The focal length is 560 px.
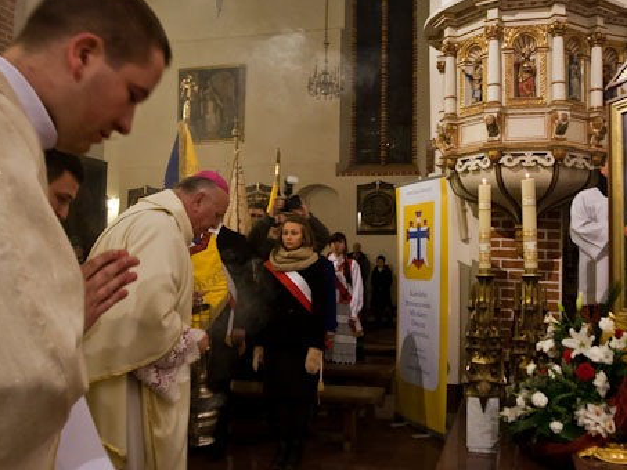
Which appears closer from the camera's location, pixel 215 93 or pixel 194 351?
pixel 194 351

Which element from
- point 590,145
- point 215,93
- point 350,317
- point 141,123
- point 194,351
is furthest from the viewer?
point 215,93

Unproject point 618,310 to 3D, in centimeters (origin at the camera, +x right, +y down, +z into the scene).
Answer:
(157, 39, 281)

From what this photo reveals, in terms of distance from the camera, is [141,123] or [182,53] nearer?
[141,123]

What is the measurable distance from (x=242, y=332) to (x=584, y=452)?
2343 millimetres

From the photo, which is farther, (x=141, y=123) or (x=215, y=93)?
(x=215, y=93)

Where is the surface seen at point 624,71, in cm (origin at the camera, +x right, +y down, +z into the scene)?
(164, -87, 286)

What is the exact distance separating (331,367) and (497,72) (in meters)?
3.16

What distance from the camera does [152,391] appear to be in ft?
6.94

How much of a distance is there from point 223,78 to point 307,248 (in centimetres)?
729

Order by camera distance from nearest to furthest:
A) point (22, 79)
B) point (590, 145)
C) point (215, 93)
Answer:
1. point (22, 79)
2. point (590, 145)
3. point (215, 93)

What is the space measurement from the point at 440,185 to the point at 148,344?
291 cm

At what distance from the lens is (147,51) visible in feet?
3.36

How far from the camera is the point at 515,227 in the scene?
177 inches

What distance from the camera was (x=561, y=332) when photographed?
2758 millimetres

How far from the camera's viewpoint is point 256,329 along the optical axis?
4009 mm

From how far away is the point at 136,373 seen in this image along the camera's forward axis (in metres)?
2.08

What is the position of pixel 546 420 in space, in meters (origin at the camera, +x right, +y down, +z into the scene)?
(1.07, 0.85, 2.53)

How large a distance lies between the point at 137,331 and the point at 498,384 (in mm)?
2267

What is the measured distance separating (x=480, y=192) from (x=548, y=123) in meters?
0.92

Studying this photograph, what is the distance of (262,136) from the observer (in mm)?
11194

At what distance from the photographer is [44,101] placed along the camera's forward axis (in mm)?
940

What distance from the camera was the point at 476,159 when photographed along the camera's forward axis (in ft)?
13.3
